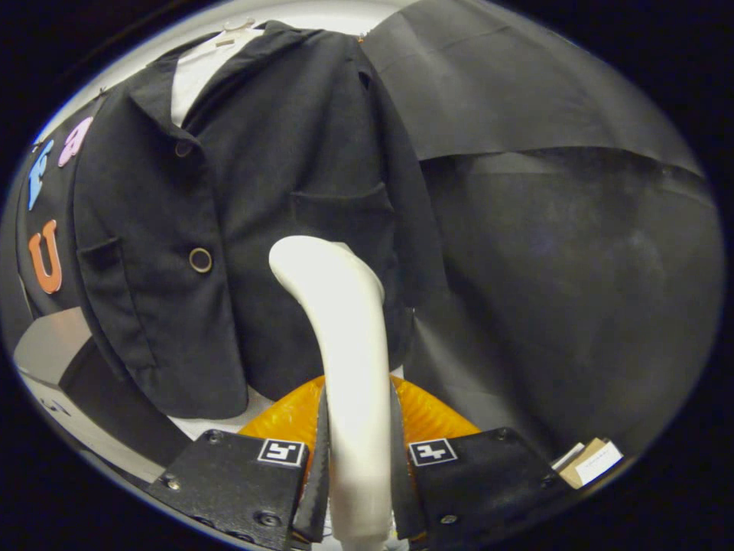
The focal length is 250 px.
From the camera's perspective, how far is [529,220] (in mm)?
329

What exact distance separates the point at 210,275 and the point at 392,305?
0.181 metres

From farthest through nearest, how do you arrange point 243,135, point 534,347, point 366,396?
point 534,347, point 243,135, point 366,396

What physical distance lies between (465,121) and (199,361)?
1.890ft

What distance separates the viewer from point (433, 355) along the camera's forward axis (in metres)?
0.748

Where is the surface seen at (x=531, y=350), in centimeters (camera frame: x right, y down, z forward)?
(34.3, 17.7, 40.3)

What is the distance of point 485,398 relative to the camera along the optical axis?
60.2 centimetres

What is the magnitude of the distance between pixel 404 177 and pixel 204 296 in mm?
247

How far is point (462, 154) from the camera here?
38.3 centimetres

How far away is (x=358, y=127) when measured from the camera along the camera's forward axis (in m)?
0.209

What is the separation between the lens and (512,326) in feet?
1.427

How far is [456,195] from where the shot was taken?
17.33 inches

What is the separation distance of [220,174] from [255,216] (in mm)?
59

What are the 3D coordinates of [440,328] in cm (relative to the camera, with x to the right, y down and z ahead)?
(21.4, 17.8, 68.5)

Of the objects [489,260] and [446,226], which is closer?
[489,260]

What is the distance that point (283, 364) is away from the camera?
214 mm

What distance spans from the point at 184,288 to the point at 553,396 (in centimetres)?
69.0

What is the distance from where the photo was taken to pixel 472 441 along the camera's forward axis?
6.1 centimetres

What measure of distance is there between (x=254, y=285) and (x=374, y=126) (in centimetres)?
22.4

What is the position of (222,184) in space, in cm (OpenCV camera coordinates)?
(-12.5, -9.1, 17.3)

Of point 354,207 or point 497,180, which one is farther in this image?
point 497,180

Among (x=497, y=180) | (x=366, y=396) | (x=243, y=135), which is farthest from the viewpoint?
(x=497, y=180)

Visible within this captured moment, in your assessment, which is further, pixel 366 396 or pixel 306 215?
pixel 306 215
